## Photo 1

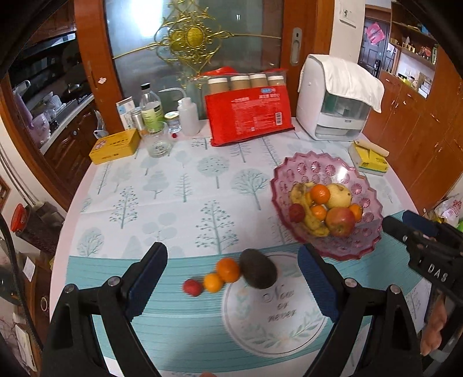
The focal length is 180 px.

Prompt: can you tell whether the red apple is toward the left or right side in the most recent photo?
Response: Right.

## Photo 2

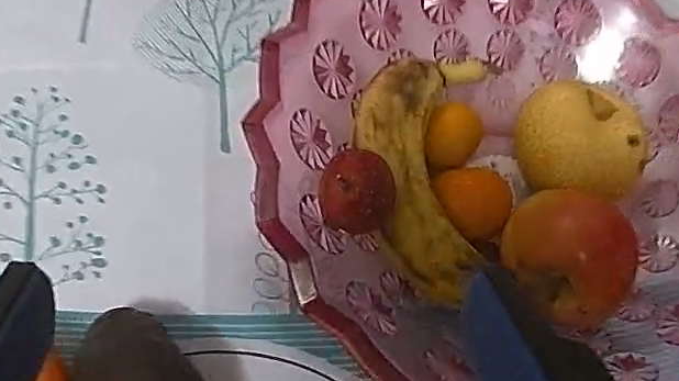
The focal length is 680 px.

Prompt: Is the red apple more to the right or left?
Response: Right.

